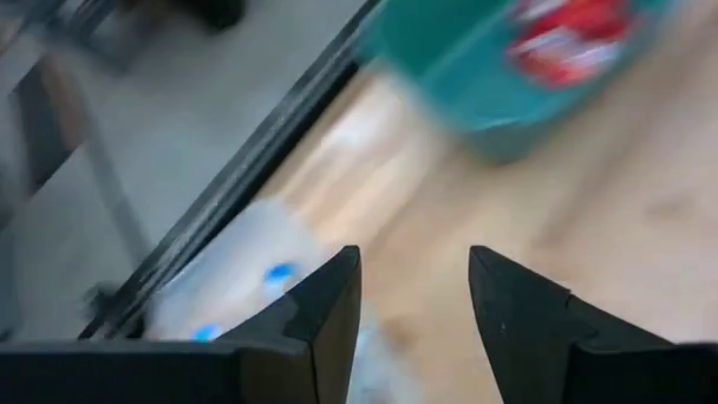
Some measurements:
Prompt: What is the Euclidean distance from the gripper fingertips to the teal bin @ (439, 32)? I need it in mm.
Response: 265mm.

